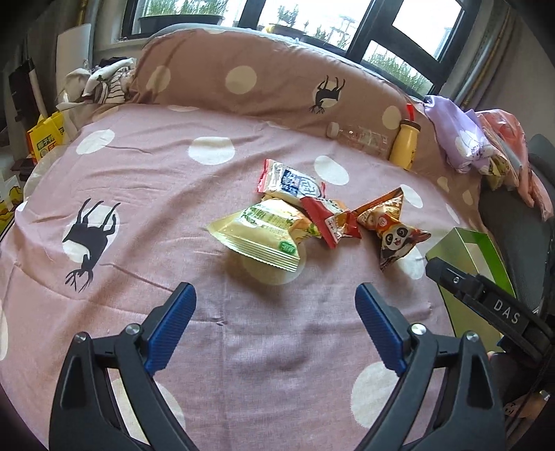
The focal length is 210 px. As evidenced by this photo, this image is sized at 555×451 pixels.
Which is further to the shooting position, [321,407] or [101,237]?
[101,237]

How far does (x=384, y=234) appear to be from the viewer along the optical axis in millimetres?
236

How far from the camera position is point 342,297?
0.660 feet

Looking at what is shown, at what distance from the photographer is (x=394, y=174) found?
1.402 ft

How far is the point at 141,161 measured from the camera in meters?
0.228

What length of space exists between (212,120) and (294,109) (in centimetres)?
20.2

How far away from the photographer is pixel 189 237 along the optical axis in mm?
192

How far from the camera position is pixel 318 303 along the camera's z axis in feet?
0.625

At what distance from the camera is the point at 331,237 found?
223mm

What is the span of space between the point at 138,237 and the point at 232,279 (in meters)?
0.097

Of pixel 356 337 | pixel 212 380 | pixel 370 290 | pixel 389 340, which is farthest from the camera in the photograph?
pixel 356 337

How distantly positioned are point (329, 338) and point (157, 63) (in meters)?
0.577

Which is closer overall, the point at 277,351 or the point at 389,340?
the point at 389,340

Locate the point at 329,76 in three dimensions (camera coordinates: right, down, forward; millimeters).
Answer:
(121, -354, 398)

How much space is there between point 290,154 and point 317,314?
0.248m

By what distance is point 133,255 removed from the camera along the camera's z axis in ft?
0.515

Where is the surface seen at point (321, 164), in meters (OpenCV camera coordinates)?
(0.074, -0.105, 0.342)

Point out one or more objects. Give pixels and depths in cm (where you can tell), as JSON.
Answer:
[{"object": "clear plastic bottle", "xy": [361, 138]}, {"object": "yellow bottle", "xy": [404, 145], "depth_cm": 47.0}, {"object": "green box", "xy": [475, 257]}, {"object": "orange panda bag", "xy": [392, 229], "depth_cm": 22.8}, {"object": "brown dotted bolster", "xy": [243, 72], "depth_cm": 37.3}, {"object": "yellow-green bag", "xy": [264, 232], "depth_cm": 18.6}]
